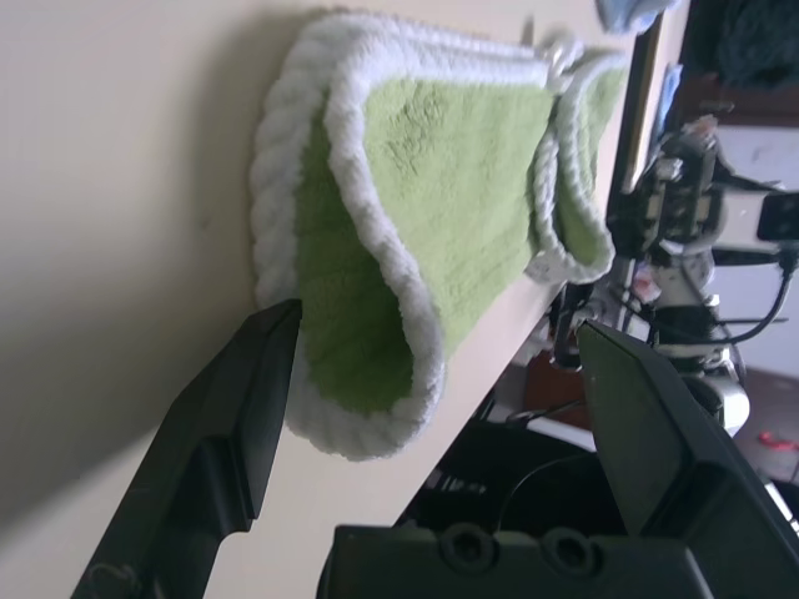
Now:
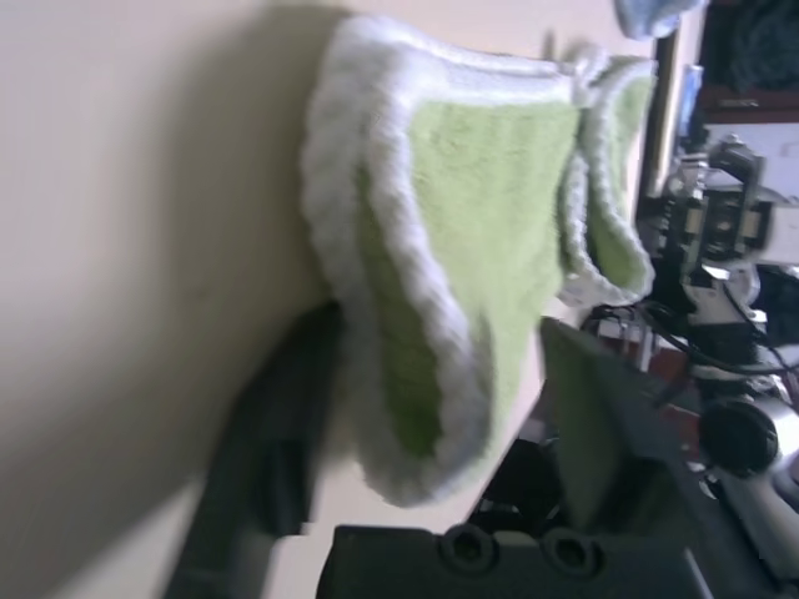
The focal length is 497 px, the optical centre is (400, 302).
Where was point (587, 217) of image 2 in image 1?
[556, 197]
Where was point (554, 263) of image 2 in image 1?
[524, 239]
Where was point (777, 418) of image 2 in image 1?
[725, 394]
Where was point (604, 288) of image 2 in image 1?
[569, 266]
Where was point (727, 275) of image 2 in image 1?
[685, 259]
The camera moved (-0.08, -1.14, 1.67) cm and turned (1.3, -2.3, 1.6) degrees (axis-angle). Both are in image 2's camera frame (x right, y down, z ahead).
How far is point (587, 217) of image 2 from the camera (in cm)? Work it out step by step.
Match in image 1: (556, 197)
Lens distortion: small
Corrected for the turn = (556, 197) rotated by (-1.3, 2.3, -1.6) degrees = (575, 203)
Disparity in y = 203 − 217 = -14 px
Pixels from centre = 203 − 302 = -99 px
Depth = (focal length × move down − pixels from centre × move ahead) / disparity = (497 × (-1.14) − (-99) × 1.67) / (-14) = (-566.58 − (-165.33)) / (-14) = -401.25 / (-14) = 28.7 cm
